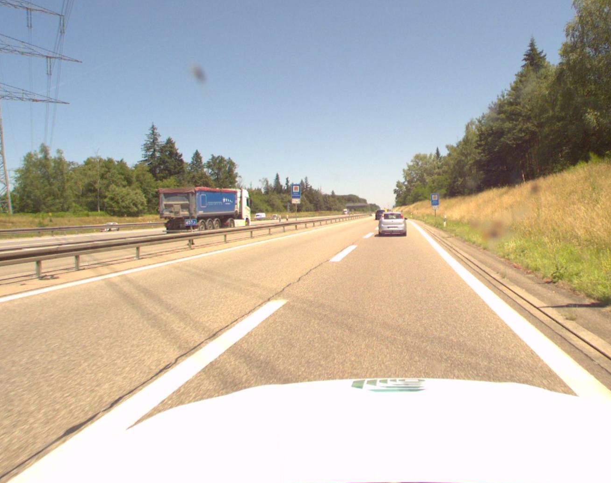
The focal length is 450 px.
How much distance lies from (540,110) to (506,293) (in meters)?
40.8

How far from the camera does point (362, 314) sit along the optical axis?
672 cm

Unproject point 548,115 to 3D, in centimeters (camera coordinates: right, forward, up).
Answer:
(2056, 3481, 1046)

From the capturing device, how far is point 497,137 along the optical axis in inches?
2297

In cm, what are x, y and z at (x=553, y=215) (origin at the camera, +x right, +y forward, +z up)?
(921, 1550, 89)

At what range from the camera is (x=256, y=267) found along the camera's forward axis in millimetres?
13469

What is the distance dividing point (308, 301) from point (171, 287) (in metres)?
3.72

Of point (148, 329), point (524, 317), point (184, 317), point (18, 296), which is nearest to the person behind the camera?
point (524, 317)

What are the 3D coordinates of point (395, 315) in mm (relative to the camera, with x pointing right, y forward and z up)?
(1346, 6543, -1059)

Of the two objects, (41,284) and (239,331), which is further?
(41,284)

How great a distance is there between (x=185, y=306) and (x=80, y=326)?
1632 mm

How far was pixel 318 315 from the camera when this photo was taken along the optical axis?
7.02 metres

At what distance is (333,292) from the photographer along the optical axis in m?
8.65

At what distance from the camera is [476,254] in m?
14.2

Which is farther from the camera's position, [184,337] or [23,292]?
[23,292]

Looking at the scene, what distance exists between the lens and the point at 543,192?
75.1 feet

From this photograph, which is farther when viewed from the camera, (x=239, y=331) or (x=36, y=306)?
(x=36, y=306)

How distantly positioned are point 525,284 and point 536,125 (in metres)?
42.8

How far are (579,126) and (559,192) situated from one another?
14561 millimetres

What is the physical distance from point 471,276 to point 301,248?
10506 mm

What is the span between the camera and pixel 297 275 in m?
11.2

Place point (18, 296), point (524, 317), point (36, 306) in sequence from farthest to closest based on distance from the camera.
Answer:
point (18, 296) > point (36, 306) > point (524, 317)

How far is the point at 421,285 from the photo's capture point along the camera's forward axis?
8978 millimetres
